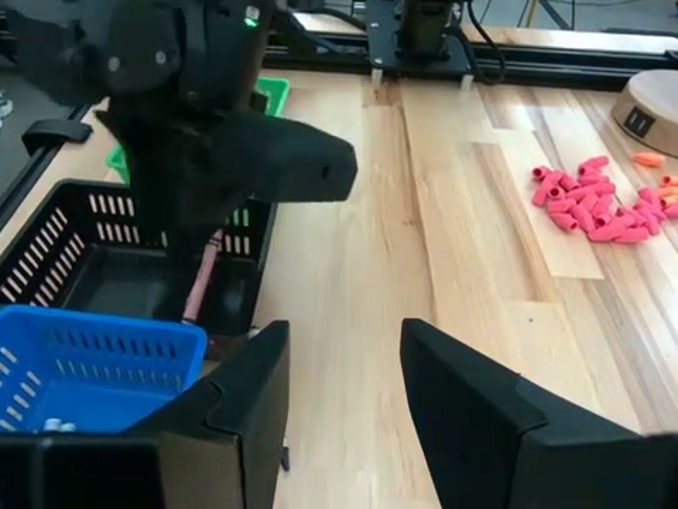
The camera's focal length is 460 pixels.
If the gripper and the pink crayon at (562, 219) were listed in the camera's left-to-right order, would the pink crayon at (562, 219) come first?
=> no
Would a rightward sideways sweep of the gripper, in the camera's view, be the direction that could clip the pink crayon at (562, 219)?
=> yes
